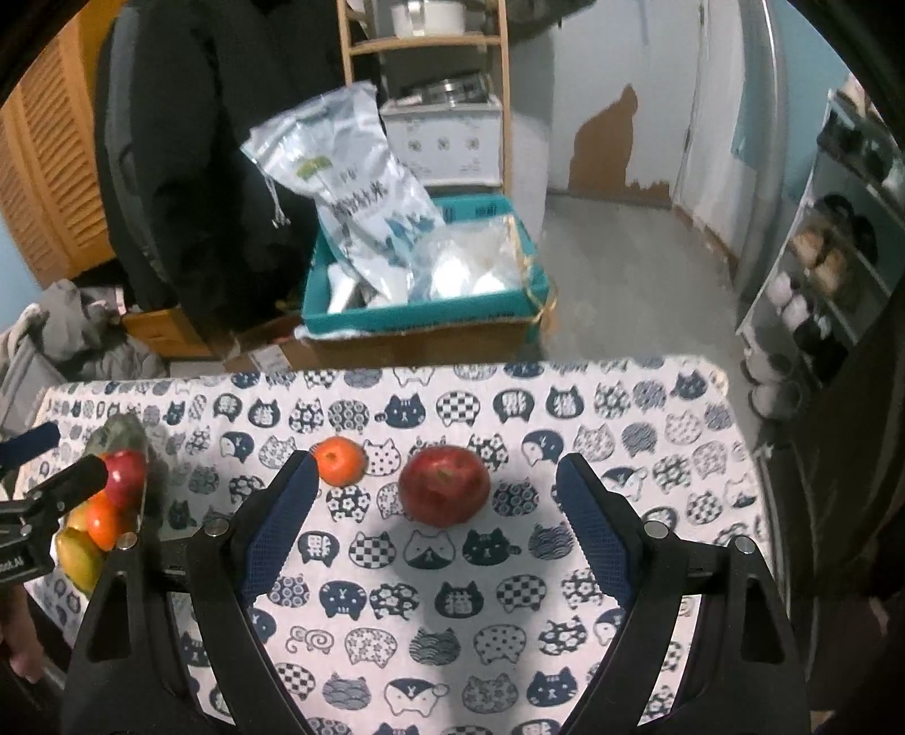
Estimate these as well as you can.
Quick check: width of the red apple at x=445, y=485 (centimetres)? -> 7.1 cm
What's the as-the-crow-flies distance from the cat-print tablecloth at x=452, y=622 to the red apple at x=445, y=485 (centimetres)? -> 12.2 cm
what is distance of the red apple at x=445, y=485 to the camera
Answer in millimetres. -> 246 mm
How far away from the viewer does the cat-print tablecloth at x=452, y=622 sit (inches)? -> 8.9 in
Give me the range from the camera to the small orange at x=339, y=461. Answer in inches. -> 11.0 in
